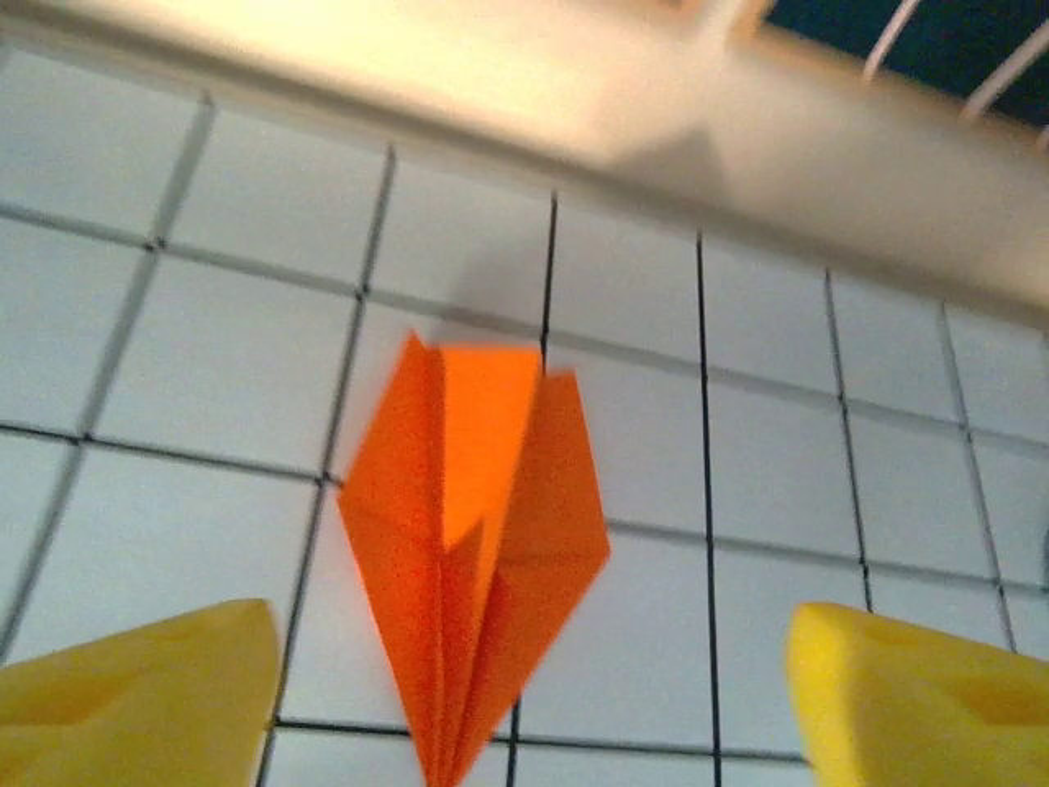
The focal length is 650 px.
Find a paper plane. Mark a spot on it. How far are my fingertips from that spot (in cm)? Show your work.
Where the fingertips would meet: pixel (531, 633), depth ≈ 9.4 cm
Paper plane: pixel (474, 543), depth ≈ 27.8 cm
Forward = object depth - fingertip depth = 27.8 - 9.4 = 18.4 cm
Right of the fingertips ≈ -2.2 cm
Down from the fingertips ≈ 2.8 cm
Straight-line distance = √(forward² + right² + down²) = √(18.4² + (-2.2)² + 2.8²) = 18.7 cm
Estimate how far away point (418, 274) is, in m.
0.35
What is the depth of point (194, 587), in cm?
26.3
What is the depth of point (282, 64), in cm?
36.5
